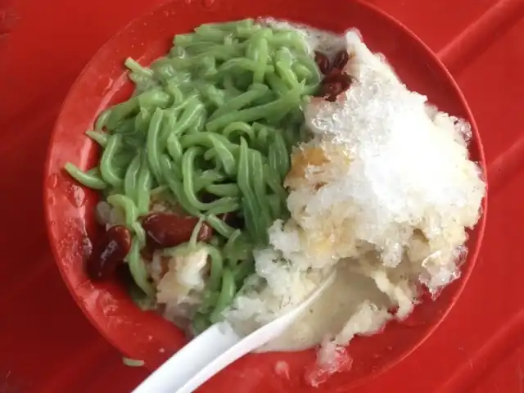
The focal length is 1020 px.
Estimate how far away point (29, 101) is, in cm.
33.6
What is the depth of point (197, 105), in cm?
30.7
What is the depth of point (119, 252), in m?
0.288
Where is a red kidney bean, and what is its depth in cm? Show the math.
Location: (172, 229)
Opposite edges: (142, 227), (212, 231)
Span in the image = sqrt((212 - 142)^2 + (231 - 227)^2) = 70 px
Actual span: about 2.0 cm
Depth = focal length * actual span / span in the image = 1020 * 2.0 / 70 = 29.1 cm
